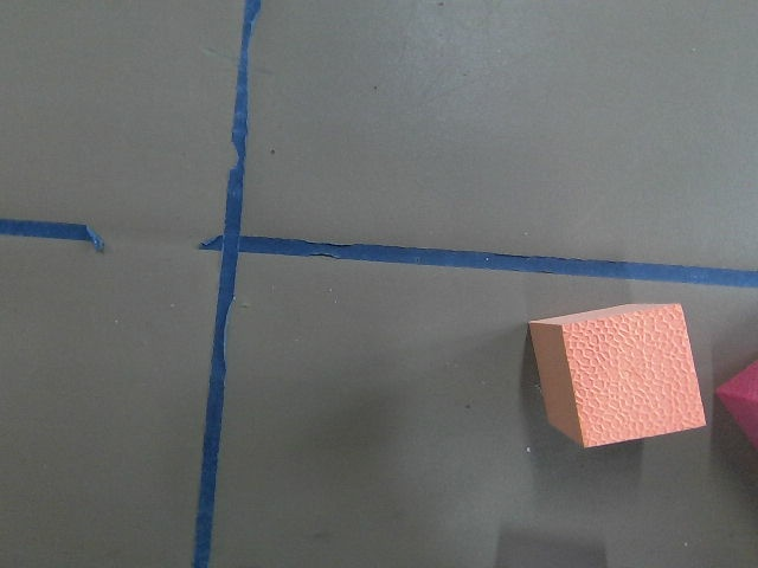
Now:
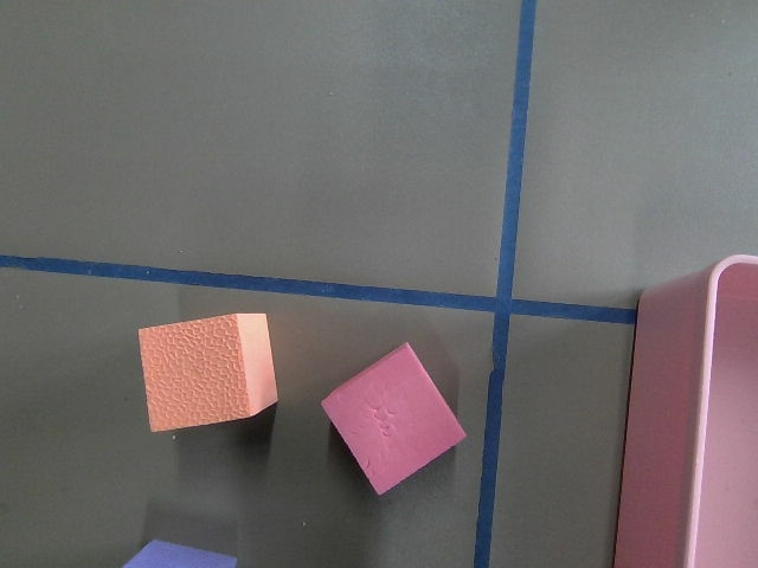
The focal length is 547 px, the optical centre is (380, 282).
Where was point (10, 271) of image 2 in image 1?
[319, 260]
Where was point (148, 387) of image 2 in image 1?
[578, 394]
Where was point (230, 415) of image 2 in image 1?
[680, 425]
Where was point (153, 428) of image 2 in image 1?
[587, 443]
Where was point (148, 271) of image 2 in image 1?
[487, 258]
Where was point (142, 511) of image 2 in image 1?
[494, 537]
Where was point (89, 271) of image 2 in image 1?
[416, 259]
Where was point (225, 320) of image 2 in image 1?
[667, 311]
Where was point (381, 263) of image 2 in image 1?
out of view
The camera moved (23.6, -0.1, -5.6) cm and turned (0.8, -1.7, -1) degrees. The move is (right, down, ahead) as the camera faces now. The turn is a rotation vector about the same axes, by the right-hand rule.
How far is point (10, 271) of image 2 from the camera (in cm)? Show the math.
Same point in image 1: (319, 260)
Lens distortion: small
Without the rotation = (319, 260) rotated by (-0.8, 1.7, 1) degrees = (336, 267)
Parallax in x = 336 - 10 = 326 px
Pixels from centre = 336 - 380 = -44 px
Depth = (focal length * move right - pixels from centre * move ahead) / parallax = (547 * 23.6 - (-44) * (-5.6)) / 326 = (12909.2 - 246.4) / 326 = 12662.8 / 326 = 38.8 cm
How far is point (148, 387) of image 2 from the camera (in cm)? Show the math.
Same point in image 1: (578, 394)
Lens distortion: small
Without the rotation = (578, 394) rotated by (-0.8, 1.7, 1) degrees = (595, 407)
Parallax in x = 595 - 148 = 447 px
Pixels from centre = 595 - 380 = 215 px
Depth = (focal length * move right - pixels from centre * move ahead) / parallax = (547 * 23.6 - 215 * (-5.6)) / 447 = (12909.2 - (-1204)) / 447 = 14113.2 / 447 = 31.6 cm
